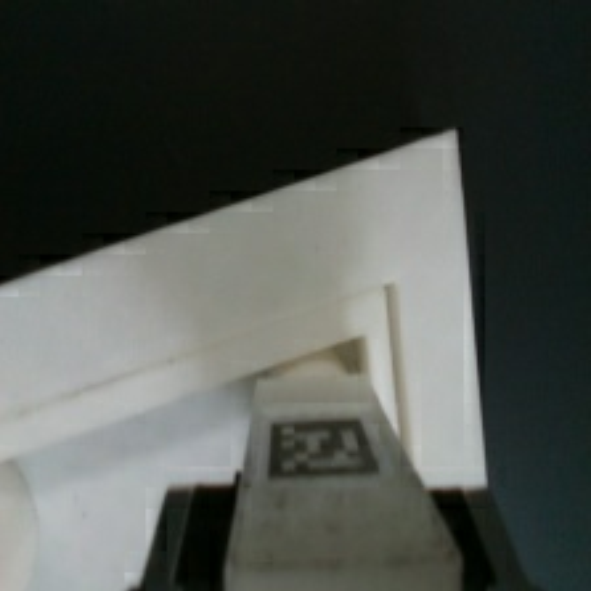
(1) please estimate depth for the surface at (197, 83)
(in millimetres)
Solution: Roughly 134 mm.
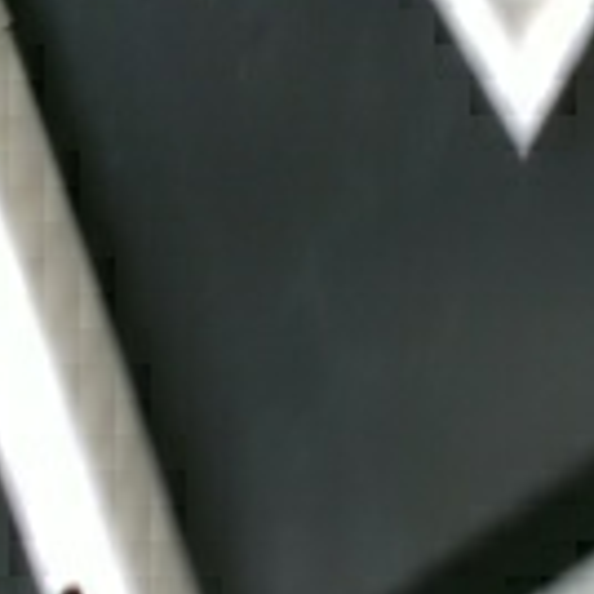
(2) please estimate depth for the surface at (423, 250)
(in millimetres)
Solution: Roughly 194 mm.
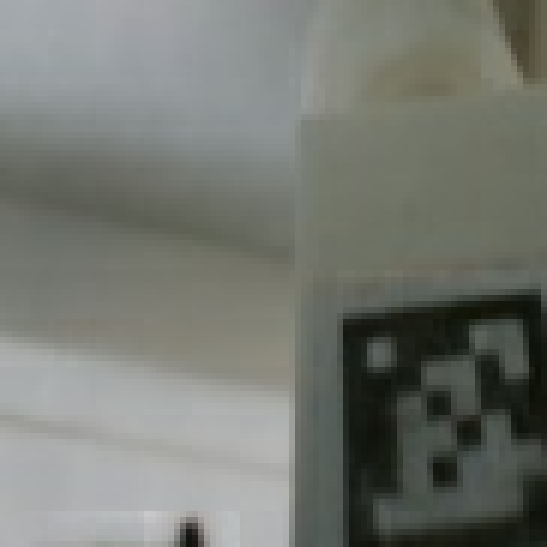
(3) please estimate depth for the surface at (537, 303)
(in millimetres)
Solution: Roughly 89 mm.
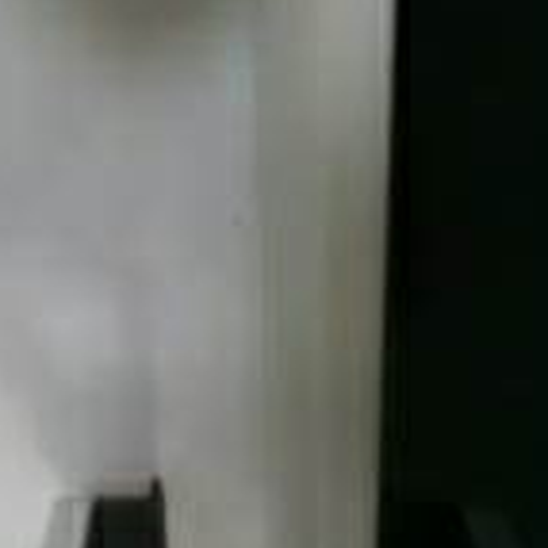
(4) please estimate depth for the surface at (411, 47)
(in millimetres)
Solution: Roughly 88 mm.
